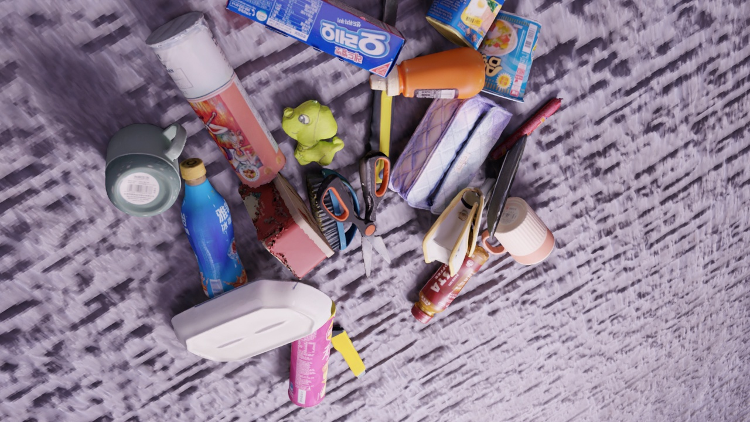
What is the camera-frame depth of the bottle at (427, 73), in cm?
71.0
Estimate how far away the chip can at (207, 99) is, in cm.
66.5
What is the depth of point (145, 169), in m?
0.61
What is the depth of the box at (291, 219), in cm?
72.0
